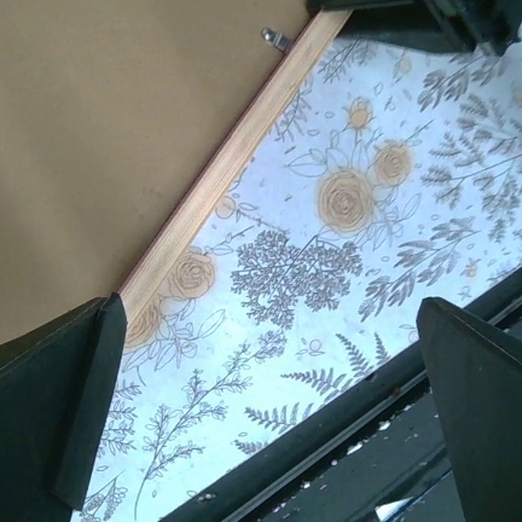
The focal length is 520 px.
Quick check: fingertips to the brown board @ (10,83), along the approach axis, how far?
(1) 130 mm
(2) 70 mm
(1)
lateral offset of the brown board @ (10,83) from the gripper fingers?
(1) 124 mm right
(2) 124 mm left
(2)
Quick sanity check: is the small metal clip @ (277,39) closer than 400 mm to the end effector tips?
(1) Yes
(2) No
(1)
